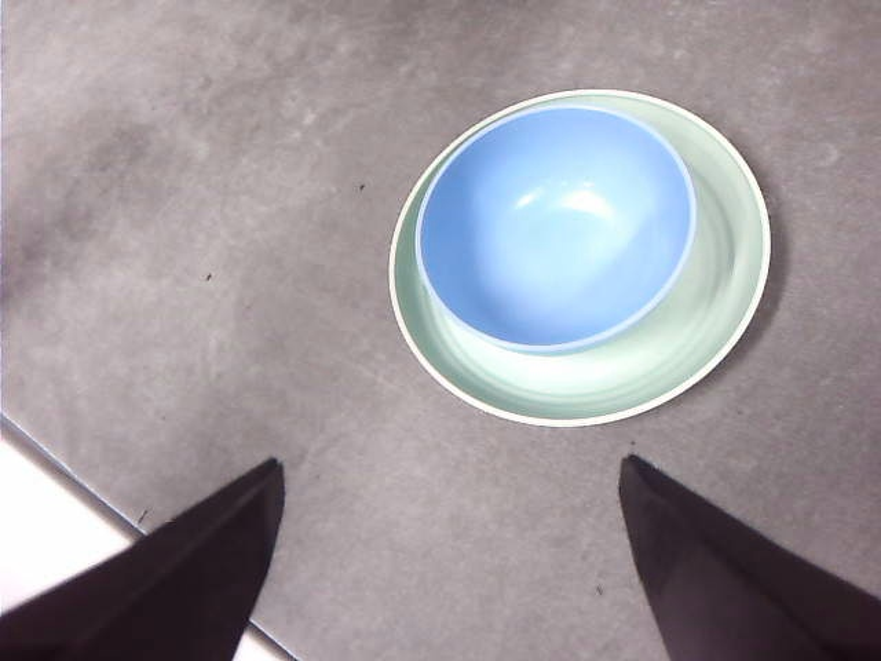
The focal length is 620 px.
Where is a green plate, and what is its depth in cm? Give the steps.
Pixel: (616, 379)
Edges: (390, 258), (768, 258)
Apparent size = 768 - 390 = 378 px
Physical size ≈ 20.2 cm
Distance from the camera = focal length · physical size / apparent size = 620 · 20.2 / 378 = 33.1 cm
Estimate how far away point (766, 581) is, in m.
0.077
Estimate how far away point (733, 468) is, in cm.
29.8
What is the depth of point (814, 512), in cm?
28.2
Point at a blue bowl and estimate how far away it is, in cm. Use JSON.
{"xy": [555, 226], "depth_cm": 37.5}
